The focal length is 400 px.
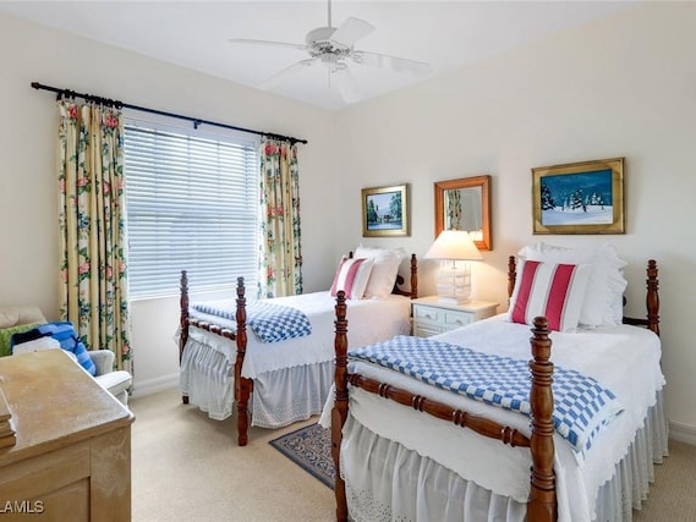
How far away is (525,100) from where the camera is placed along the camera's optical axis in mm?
3262

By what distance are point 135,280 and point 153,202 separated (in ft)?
2.32

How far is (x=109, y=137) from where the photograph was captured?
10.6ft

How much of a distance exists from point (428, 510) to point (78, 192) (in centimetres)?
317

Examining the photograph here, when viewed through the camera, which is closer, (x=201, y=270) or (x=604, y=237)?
(x=604, y=237)

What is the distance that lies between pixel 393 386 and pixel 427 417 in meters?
0.19

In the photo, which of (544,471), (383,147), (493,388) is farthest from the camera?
(383,147)

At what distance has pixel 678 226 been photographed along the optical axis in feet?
8.43

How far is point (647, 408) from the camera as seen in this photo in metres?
2.11

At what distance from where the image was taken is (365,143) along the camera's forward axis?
4.60 meters

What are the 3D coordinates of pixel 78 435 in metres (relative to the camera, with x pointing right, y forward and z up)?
(-0.52, 0.79, -0.34)

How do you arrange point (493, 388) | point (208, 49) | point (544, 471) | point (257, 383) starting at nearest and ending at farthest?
point (544, 471), point (493, 388), point (257, 383), point (208, 49)

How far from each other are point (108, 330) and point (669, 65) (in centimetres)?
438

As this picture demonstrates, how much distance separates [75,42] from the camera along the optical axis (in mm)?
3128

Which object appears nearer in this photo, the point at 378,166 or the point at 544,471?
the point at 544,471

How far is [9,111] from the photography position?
2869mm

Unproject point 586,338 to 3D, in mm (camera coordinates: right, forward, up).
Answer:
(1318, 2224, -425)

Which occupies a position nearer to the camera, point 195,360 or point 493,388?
point 493,388

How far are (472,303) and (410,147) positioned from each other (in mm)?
1725

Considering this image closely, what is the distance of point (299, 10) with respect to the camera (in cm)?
276

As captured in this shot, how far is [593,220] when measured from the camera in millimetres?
2896

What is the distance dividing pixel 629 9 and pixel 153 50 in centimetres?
358

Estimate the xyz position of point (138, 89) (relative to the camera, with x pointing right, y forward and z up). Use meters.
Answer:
(-1.78, 3.47, 1.46)
